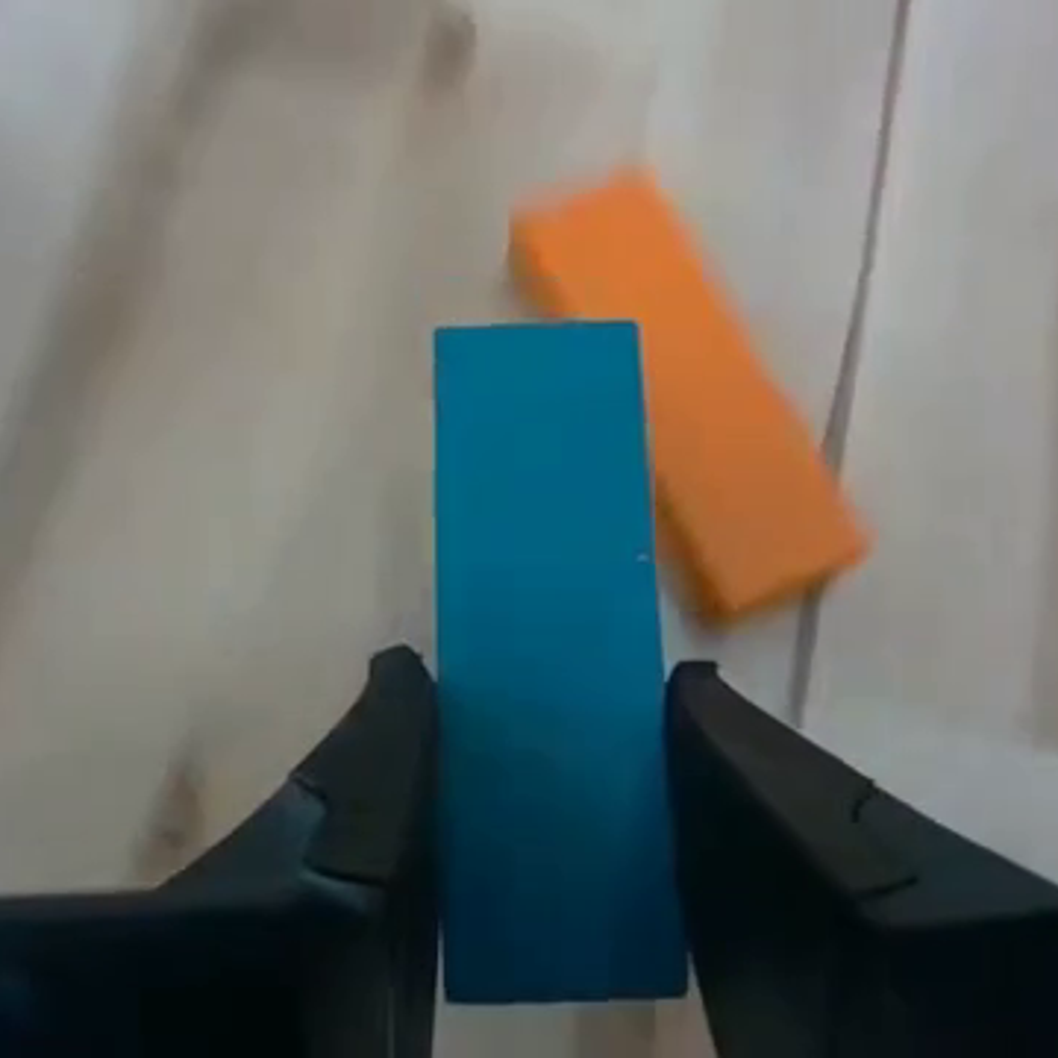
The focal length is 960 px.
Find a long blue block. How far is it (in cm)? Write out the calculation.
Pixel: (548, 630)
Opposite edges: (536, 325), (567, 1000)
Size in pixels = √((567 - 536)² + (1000 - 325)²) = 676 px
Actual size ≈ 7.1 cm
Distance = focal length × actual size / size in pixels = 960 × 7.1 / 676 = 10.1 cm
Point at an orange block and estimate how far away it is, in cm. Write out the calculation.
Pixel: (680, 430)
Opposite edges: (575, 193), (794, 599)
Size in pixels = √((794 - 575)² + (599 - 193)²) = 461 px
Actual size ≈ 7.3 cm
Distance = focal length × actual size / size in pixels = 960 × 7.3 / 461 = 15.2 cm
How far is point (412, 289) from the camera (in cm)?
16.2
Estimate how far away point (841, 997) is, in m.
0.061
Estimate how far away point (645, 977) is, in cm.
9.1
